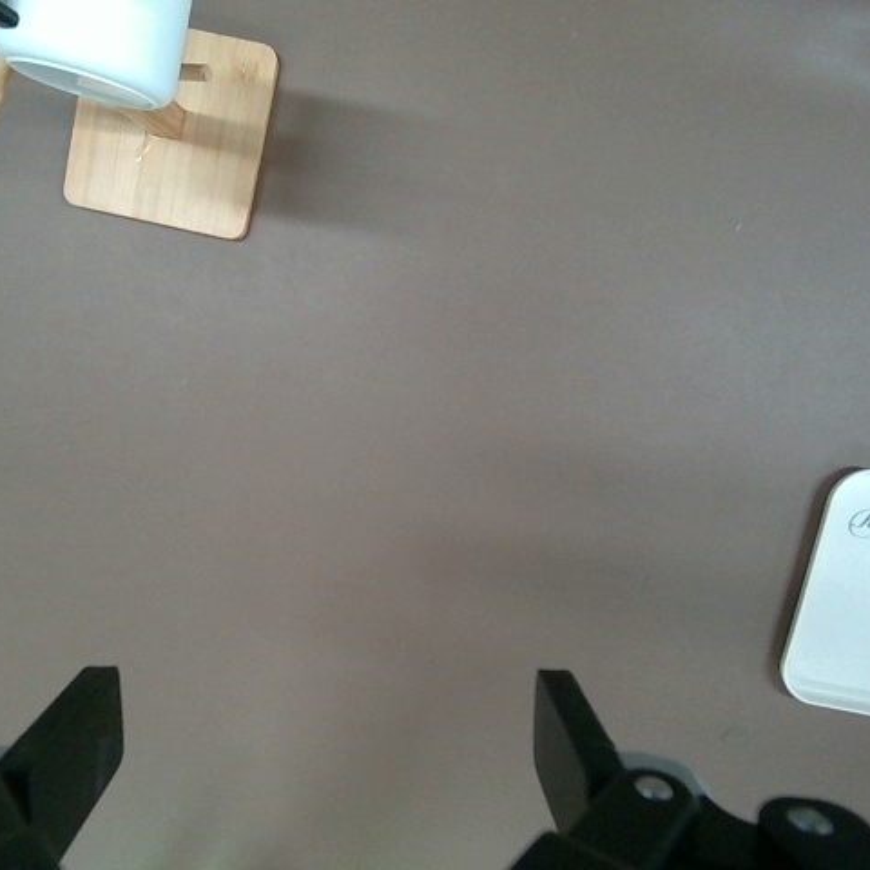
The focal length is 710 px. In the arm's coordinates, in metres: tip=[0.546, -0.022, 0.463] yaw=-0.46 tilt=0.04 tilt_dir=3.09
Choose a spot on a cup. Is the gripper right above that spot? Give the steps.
Cup: pixel (95, 42)
Going straight down, the gripper lands at: (381, 457)
Offset right in the image ~ -0.119 m
Offset up in the image ~ 0.231 m
Image right, in the arm's axes = (cos(yaw), sin(yaw)) = (cos(-0.46), sin(-0.46)) = (0.896, -0.444)
Image up, in the arm's axes = (-sin(yaw), cos(yaw)) = (0.444, 0.896)
Move = offset right * image right + offset up * image up = -0.119 * (0.896, -0.444) + 0.231 * (0.444, 0.896) = (-0.004, 0.260) m
New position = tip + move = (0.546, -0.022) + (-0.004, 0.260) = (0.542, 0.238) m
Distance to move = sqrt((-0.004)**2 + 0.260**2) = 0.260 m
Lined up (within 0.02 m)? 0.260 >= 0.02, so no
